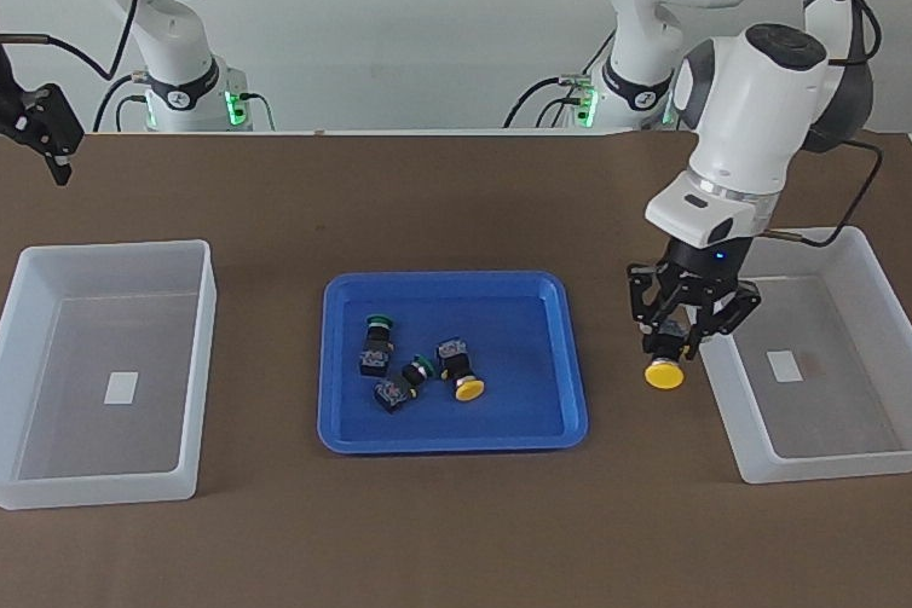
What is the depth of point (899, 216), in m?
1.164
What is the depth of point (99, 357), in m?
0.981
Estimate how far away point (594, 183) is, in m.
1.190
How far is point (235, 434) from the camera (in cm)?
92.4
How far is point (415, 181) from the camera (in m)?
1.183
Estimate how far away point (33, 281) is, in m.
0.966
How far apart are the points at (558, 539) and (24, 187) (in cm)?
94.1
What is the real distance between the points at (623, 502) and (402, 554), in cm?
27.0
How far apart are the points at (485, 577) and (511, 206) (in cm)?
56.1
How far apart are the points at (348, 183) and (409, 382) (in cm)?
38.2
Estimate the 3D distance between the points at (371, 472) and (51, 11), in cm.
144.9
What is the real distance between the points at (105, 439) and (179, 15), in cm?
68.7
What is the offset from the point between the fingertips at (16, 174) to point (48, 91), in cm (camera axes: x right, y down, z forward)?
6.9, -6.0, -7.7
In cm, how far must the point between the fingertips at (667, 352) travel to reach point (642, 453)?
16.1
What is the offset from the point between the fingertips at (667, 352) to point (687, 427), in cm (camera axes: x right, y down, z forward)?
6.3, 10.7, 11.1
